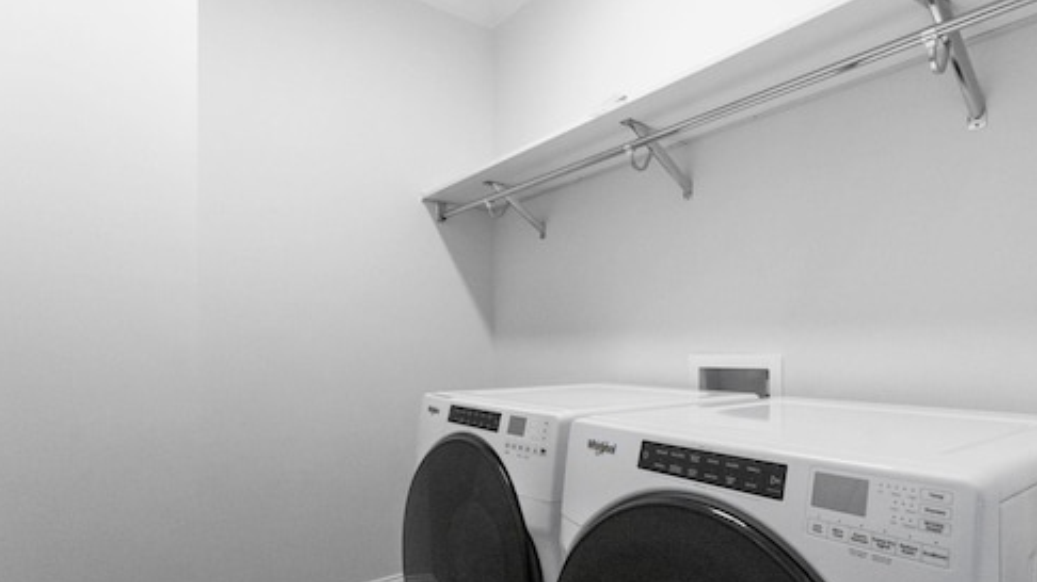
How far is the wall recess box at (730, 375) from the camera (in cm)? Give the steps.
Edge pixels: (693, 375), (782, 375)
Actual span: about 24.4 cm
Span in pixels = 782 - 693 = 89 px
Focal length: about 580 px
Depth = focal length * actual span / span in pixels = 580 * 24.4 / 89 = 159.0 cm
